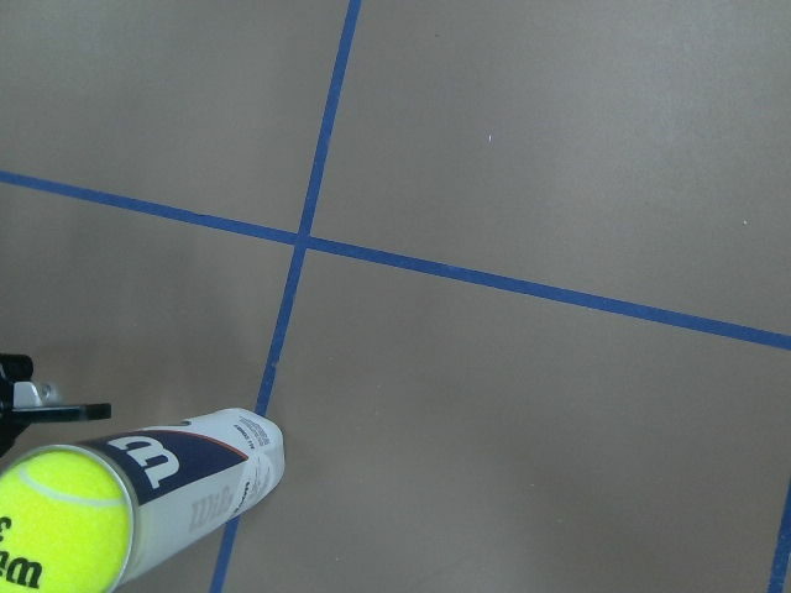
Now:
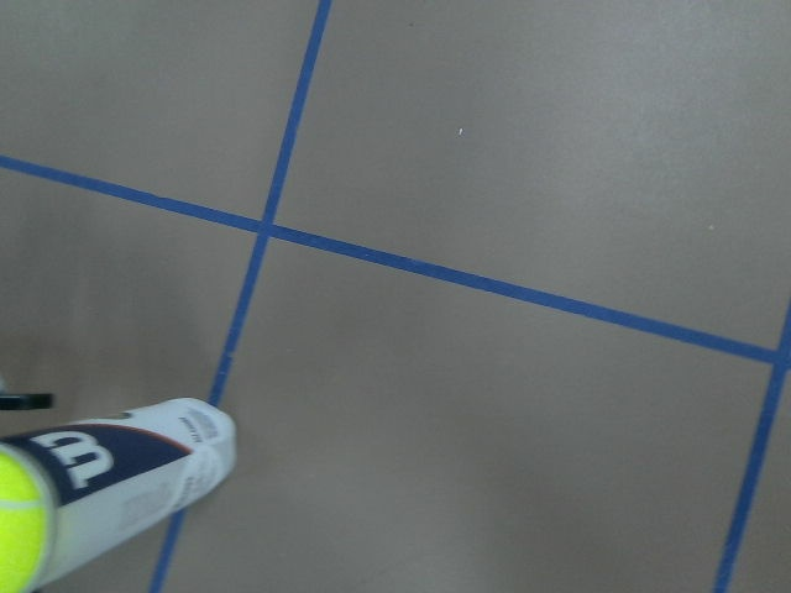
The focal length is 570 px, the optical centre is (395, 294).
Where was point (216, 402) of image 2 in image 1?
[263, 411]
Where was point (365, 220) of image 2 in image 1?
[400, 229]
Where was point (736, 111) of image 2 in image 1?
[763, 107]
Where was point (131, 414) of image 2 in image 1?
[190, 422]
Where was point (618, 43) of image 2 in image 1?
[643, 45]
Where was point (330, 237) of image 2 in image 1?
[367, 247]
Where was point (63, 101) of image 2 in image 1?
[100, 125]
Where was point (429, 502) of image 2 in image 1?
[475, 502]
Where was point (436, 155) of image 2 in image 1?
[468, 162]
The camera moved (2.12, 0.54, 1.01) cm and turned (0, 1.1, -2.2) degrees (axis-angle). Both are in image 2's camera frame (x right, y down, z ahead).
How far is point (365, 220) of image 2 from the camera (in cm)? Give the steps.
Match in image 1: (400, 229)
Lens distortion: small
Without the rotation = (400, 229) rotated by (0, -1.1, 2.2) degrees = (392, 229)
Parallax in x = 392 − 365 = 27 px
Pixels from centre = 392 − 395 = -3 px
Depth = (focal length × move right − pixels from centre × move ahead) / parallax = (570 × 2.12 − (-3) × 1.01) / 27 = (1208.4 − (-3.03)) / 27 = 1211.43 / 27 = 44.9 cm
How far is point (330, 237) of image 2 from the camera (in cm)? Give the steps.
Match in image 1: (367, 247)
Lens distortion: small
Without the rotation = (367, 247) rotated by (0, -1.1, 2.2) degrees = (358, 246)
Parallax in x = 358 − 330 = 28 px
Pixels from centre = 358 − 395 = -37 px
Depth = (focal length × move right − pixels from centre × move ahead) / parallax = (570 × 2.12 − (-37) × 1.01) / 28 = (1208.4 − (-37.37)) / 28 = 1245.77 / 28 = 44.5 cm
